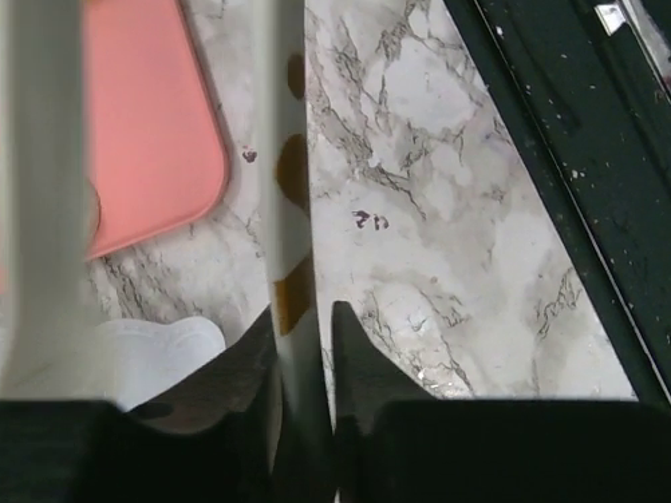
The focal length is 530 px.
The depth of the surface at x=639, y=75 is 10.4 inches.
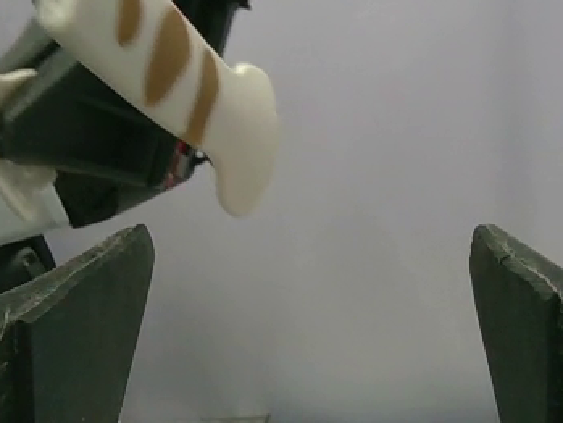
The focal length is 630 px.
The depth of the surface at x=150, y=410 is 35.2 inches.
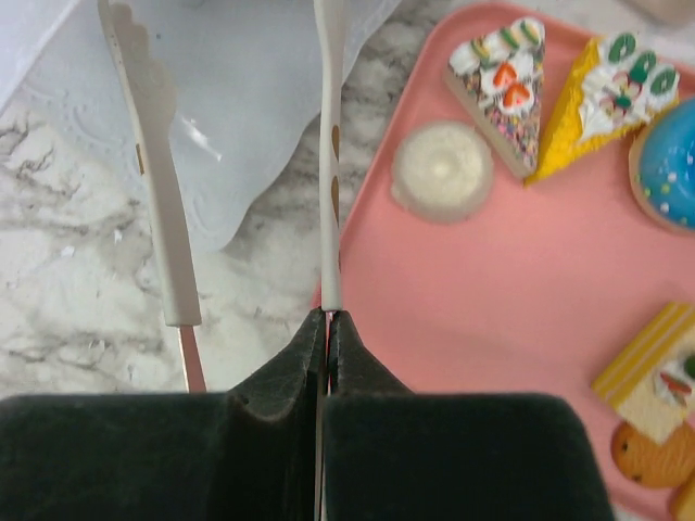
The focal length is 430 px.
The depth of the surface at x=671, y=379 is 7.8 inches.
